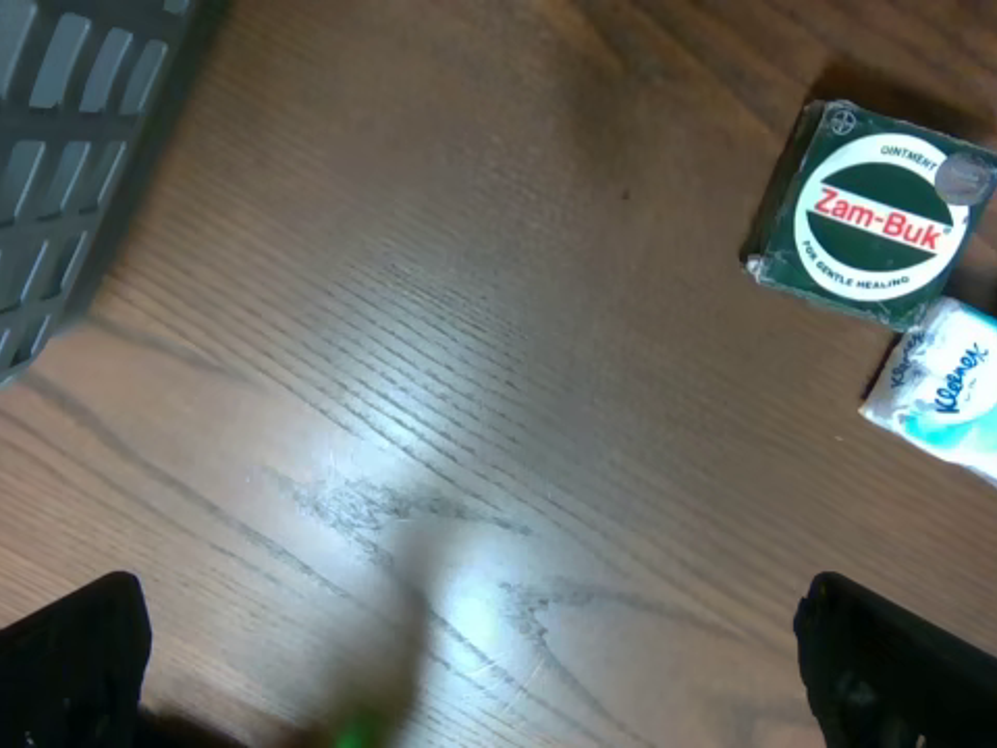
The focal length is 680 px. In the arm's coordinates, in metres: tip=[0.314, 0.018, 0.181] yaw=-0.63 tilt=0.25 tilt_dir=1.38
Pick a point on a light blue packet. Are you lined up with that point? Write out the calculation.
Light blue packet: at (993, 397)
Spot straight below the gripper: (513, 349)
Gap right in the picture ≈ 0.170 m
Gap up in the picture ≈ -0.005 m
Picture right, in the arm's axes = (cos(yaw), sin(yaw)) = (cos(-0.63), sin(-0.63)) = (0.808, -0.589)
Picture up, in the arm's axes = (-sin(yaw), cos(yaw)) = (0.589, 0.808)
Move = gap right · picture right + gap up · picture up = 0.170 · (0.808, -0.589) + (-0.005) · (0.589, 0.808) = (0.134, -0.104) m
New position = tip + move = (0.314, 0.018) + (0.134, -0.104) = (0.448, -0.086) m
Length of the move = √(0.134² + (-0.104)²) = 0.170 m
Lined up (within 0.02 m)? 0.170 ≥ 0.02, so no
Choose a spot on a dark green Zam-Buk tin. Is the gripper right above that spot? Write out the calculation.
Dark green Zam-Buk tin: at (883, 185)
Spot straight below the gripper: (513, 349)
Gap right in the picture ≈ 0.125 m
Gap up in the picture ≈ 0.066 m
Picture right, in the arm's axes = (cos(yaw), sin(yaw)) = (cos(-0.63), sin(-0.63)) = (0.808, -0.589)
Picture up, in the arm's axes = (-sin(yaw), cos(yaw)) = (0.589, 0.808)
Move = gap right · picture right + gap up · picture up = 0.125 · (0.808, -0.589) + 0.066 · (0.589, 0.808) = (0.140, -0.020) m
New position = tip + move = (0.314, 0.018) + (0.140, -0.020) = (0.454, -0.002) m
Length of the move = √(0.140² + (-0.020)²) = 0.141 m
Lined up (within 0.02 m)? 0.141 ≥ 0.02, so no
